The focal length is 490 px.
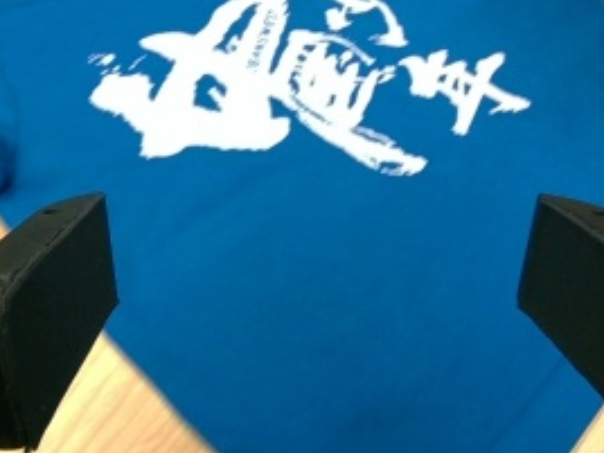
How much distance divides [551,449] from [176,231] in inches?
6.45

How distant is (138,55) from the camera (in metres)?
0.281

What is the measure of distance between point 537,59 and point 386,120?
9.3 cm

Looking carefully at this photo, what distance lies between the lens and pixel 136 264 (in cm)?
20.8

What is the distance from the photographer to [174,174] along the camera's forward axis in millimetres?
233

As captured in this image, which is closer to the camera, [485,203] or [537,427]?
[537,427]

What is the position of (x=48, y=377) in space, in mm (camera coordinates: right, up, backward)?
(-38, -23, -72)

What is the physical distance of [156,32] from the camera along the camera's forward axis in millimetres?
291

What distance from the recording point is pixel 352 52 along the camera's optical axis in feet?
0.895

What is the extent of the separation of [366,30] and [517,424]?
8.48 inches

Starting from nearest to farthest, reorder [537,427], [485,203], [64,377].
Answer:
[64,377], [537,427], [485,203]

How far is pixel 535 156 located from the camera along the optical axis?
23.0 cm

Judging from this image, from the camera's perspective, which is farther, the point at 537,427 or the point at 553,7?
the point at 553,7

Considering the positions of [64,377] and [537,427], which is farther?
[537,427]

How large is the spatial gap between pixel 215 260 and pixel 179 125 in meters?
0.083

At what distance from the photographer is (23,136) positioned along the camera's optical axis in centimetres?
25.1

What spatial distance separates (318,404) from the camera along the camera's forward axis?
177 millimetres

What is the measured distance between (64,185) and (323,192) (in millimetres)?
126

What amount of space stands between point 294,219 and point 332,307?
4.4 cm

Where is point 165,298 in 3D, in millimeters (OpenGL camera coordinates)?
(-56, -30, -200)

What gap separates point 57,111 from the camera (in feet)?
0.851

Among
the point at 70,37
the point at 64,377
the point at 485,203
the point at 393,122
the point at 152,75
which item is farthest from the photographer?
the point at 70,37

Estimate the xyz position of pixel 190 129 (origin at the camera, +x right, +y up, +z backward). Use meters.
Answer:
(-0.057, 0.050, -0.247)
